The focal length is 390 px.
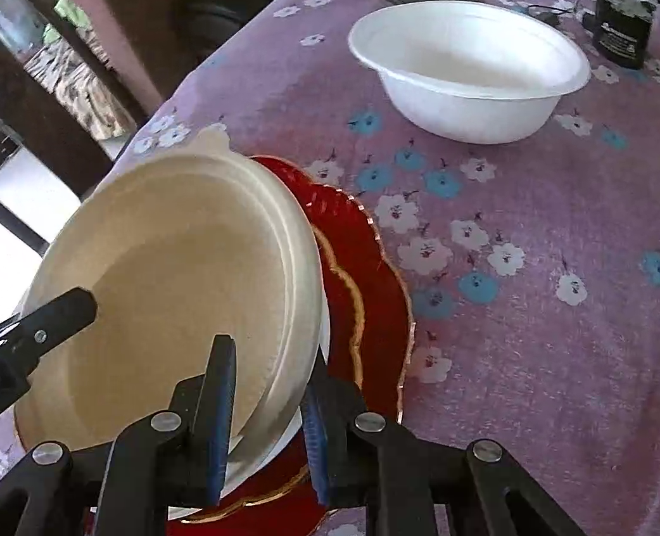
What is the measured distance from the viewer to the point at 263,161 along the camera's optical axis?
0.193m

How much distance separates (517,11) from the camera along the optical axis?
291 millimetres

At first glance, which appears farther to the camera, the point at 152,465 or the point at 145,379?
the point at 145,379

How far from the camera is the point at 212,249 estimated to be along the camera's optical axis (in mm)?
161

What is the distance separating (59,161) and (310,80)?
1.869 ft

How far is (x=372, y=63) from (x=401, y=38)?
8.3cm

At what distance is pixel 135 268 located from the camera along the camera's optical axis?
0.168 m

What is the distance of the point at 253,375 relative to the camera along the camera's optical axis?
5.54 inches

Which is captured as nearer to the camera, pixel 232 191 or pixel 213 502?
pixel 213 502

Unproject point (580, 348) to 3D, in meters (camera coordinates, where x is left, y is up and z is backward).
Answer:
(-0.127, -0.041, -0.163)

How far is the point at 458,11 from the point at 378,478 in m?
0.298

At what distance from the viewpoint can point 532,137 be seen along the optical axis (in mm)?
222

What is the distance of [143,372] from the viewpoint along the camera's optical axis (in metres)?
0.152

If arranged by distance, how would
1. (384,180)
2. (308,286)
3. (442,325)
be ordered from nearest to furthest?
(308,286), (442,325), (384,180)

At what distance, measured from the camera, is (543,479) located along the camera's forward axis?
14.0cm

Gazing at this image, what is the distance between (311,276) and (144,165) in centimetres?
10.1

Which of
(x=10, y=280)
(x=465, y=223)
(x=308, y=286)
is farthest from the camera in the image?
(x=10, y=280)

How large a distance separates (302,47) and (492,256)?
0.800 ft

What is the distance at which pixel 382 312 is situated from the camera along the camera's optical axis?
0.152 metres

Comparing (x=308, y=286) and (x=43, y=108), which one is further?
(x=43, y=108)

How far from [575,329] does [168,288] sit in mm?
200

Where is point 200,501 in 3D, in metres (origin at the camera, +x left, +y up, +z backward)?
(0.023, -0.046, -0.063)

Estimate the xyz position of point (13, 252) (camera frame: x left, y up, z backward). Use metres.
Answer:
(1.509, 0.054, -1.420)
